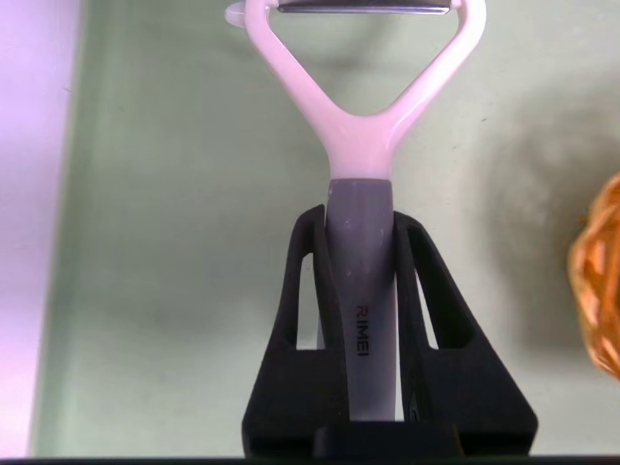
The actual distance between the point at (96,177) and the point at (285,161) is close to 7.4 cm.
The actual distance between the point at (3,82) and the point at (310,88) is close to 12.2 cm.
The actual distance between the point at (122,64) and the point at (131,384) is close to 12.6 cm.
